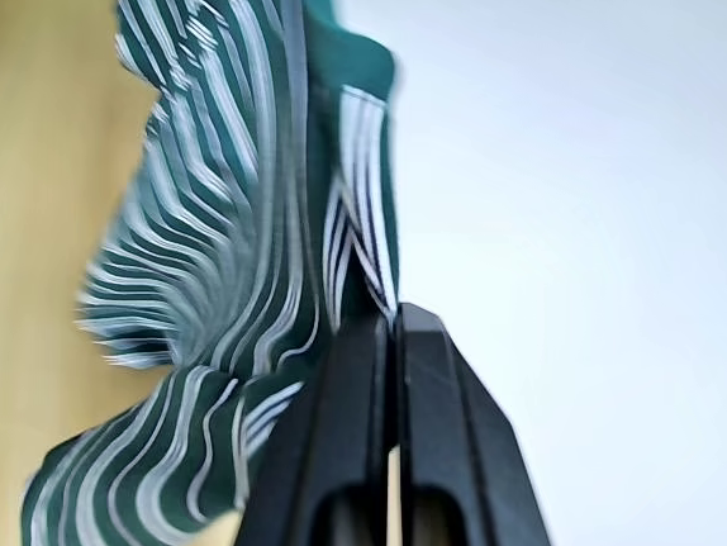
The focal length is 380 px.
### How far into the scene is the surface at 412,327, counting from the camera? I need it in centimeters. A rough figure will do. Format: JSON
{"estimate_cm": 8}

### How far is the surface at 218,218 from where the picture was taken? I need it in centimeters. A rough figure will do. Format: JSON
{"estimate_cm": 22}

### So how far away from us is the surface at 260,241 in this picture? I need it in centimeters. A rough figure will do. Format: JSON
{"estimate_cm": 17}

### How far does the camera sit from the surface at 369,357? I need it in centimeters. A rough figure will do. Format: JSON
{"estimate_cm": 7}

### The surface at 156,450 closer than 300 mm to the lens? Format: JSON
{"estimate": true}

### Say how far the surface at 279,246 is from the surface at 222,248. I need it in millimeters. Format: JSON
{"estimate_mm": 74}

